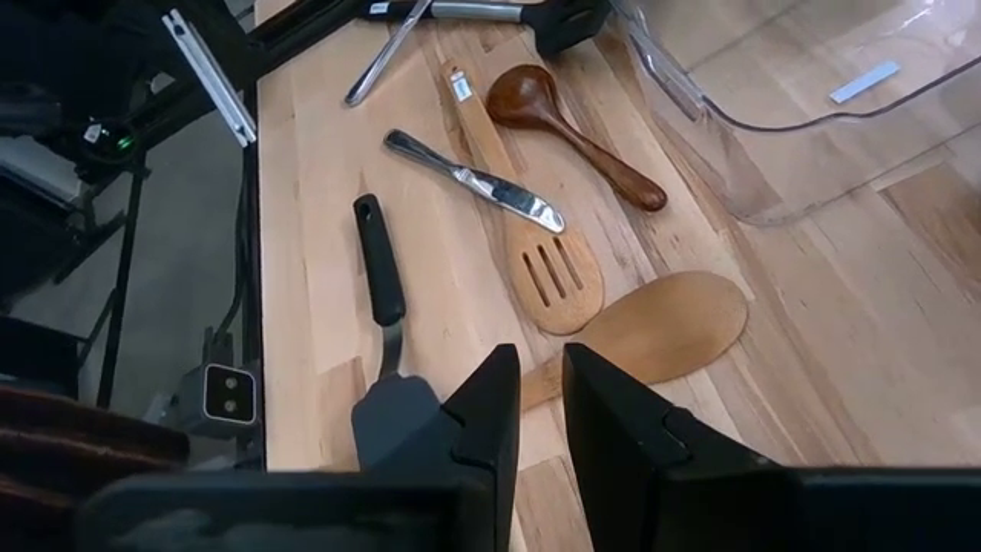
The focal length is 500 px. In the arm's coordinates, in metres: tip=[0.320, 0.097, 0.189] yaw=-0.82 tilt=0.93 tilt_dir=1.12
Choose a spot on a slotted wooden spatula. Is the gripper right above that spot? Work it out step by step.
Slotted wooden spatula: pixel (521, 230)
Spot straight below the gripper: (679, 465)
Gap right in the image ≈ -0.083 m
Gap up in the image ≈ 0.165 m
Image right, in the arm's axes = (cos(yaw), sin(yaw)) = (cos(-0.82), sin(-0.82)) = (0.682, -0.731)
Image up, in the arm's axes = (-sin(yaw), cos(yaw)) = (0.731, 0.682)
Move = gap right × image right + gap up × image up = -0.083 × (0.682, -0.731) + 0.165 × (0.731, 0.682) = (0.064, 0.173) m
New position = tip + move = (0.320, 0.097) + (0.064, 0.173) = (0.384, 0.270) m
Length of the move = √(0.064² + 0.173²) = 0.184 m
Lined up (within 0.02 m)? 0.184 ≥ 0.02, so no
